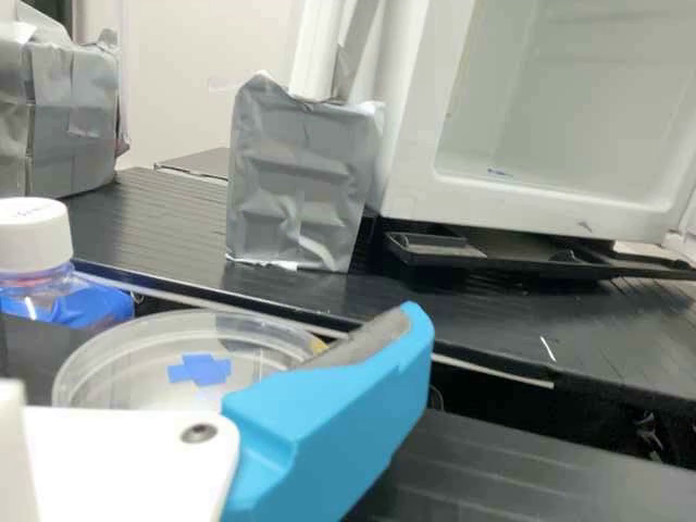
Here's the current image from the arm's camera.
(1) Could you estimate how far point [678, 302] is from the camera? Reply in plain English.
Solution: 40.8 centimetres.
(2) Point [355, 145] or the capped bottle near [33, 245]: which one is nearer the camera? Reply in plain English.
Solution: The capped bottle near [33, 245] is closest.
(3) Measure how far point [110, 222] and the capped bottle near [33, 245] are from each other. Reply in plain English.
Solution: roughly 13.9 centimetres
